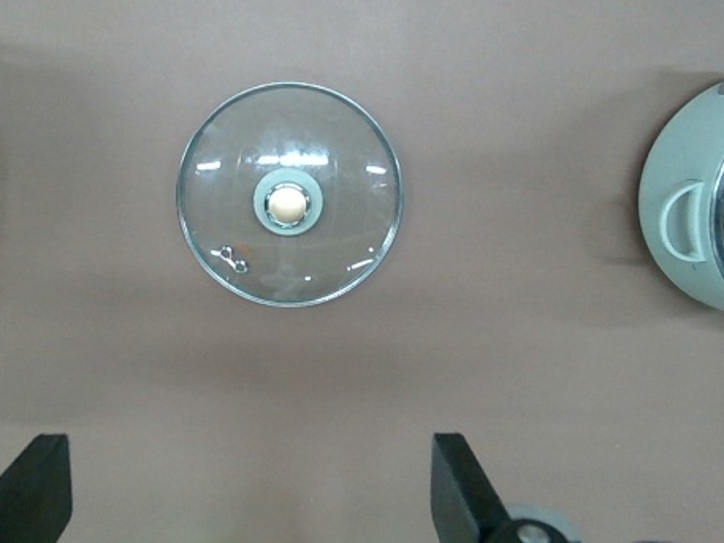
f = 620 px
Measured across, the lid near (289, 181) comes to 9.4 inches.
